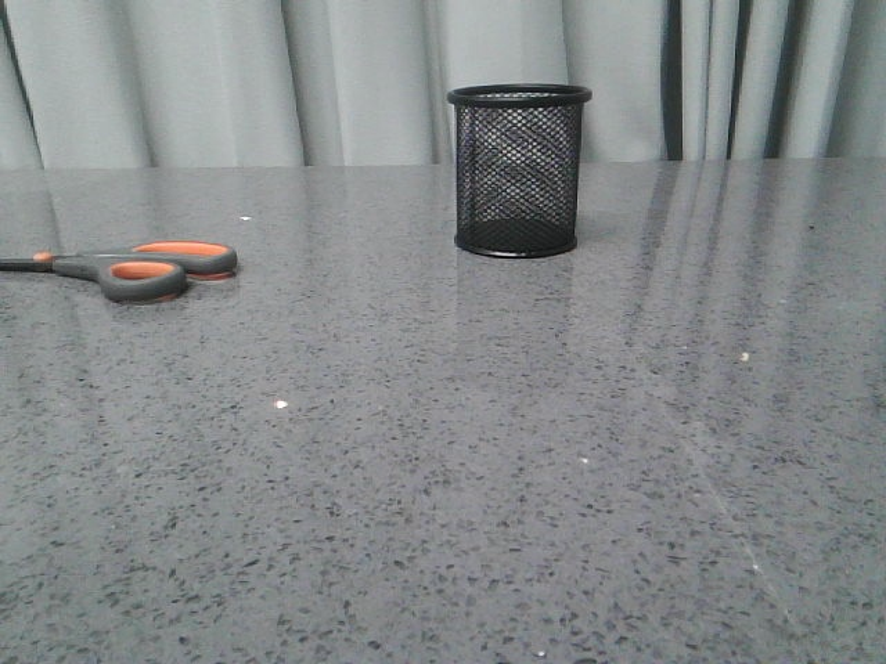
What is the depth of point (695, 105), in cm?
69.9
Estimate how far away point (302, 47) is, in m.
0.710
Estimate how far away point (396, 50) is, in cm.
66.5
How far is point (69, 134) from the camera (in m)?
0.684
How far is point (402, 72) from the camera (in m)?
0.674
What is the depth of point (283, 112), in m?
0.684
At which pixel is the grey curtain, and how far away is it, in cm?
(172, 82), 71.5 cm
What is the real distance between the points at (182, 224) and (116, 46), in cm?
19.3
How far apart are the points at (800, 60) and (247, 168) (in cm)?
58.6
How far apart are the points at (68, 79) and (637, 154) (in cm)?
58.5
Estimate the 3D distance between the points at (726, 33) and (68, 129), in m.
0.662
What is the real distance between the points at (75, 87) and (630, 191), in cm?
58.1
